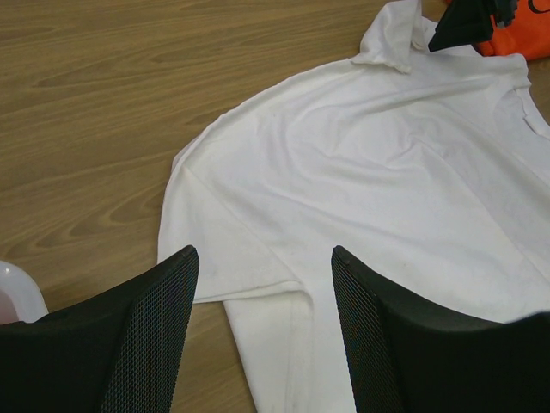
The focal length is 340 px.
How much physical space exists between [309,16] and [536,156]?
0.379m

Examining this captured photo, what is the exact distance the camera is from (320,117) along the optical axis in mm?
408

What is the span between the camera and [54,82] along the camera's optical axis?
35.1 centimetres

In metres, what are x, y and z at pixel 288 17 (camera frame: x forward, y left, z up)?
(0.463, -0.015, 0.267)

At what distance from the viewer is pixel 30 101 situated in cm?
33.7

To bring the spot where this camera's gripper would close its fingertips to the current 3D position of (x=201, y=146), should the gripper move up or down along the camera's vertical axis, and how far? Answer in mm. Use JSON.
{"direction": "up", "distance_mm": 86}

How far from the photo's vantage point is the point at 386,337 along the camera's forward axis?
0.074m

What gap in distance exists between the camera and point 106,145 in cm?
33.9

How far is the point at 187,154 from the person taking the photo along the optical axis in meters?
0.337

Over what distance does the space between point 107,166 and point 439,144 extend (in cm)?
39.8

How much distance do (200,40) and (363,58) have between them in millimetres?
213

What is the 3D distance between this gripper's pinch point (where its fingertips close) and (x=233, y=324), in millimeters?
179

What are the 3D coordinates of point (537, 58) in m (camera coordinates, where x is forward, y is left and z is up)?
(0.557, -0.436, 0.254)

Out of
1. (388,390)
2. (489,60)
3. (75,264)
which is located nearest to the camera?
(388,390)

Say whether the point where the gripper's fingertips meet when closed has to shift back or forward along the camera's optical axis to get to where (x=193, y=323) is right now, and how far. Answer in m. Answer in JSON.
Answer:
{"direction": "forward", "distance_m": 0.150}

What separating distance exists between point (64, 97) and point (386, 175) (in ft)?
1.197

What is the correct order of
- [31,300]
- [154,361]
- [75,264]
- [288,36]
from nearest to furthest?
[154,361] → [31,300] → [75,264] → [288,36]

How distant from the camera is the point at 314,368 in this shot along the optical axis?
30.5 centimetres

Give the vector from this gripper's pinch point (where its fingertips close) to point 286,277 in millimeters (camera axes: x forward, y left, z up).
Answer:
(180, -15, -46)

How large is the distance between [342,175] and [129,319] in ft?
1.091

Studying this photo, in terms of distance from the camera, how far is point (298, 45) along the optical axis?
44.8cm

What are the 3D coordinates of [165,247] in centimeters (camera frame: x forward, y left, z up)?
(31.3, 10.4, -3.4)

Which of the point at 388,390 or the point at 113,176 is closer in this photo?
the point at 388,390

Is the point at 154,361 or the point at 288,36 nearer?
the point at 154,361

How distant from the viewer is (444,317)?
7.2cm

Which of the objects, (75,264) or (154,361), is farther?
(75,264)

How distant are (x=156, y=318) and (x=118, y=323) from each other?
0.077 feet
